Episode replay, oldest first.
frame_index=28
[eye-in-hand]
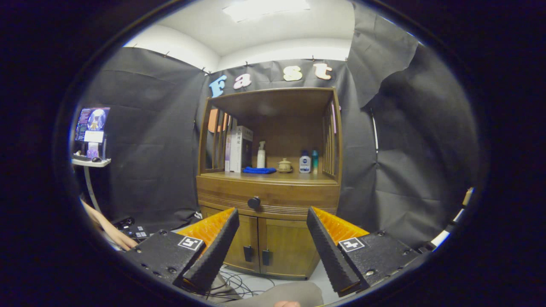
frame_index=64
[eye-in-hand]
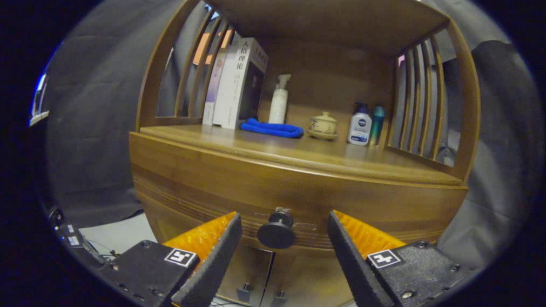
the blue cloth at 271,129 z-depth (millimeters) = 384
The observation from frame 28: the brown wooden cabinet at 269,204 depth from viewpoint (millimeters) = 430
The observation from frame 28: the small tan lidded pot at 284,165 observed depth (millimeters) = 744
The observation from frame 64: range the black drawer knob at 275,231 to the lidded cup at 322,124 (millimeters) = 366
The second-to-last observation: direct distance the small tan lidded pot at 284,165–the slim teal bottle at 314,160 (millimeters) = 177
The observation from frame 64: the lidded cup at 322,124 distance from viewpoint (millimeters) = 442
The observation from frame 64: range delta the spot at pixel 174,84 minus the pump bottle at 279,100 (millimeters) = 429
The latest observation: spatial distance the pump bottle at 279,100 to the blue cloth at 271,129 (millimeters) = 144
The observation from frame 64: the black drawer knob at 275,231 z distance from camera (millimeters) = 144
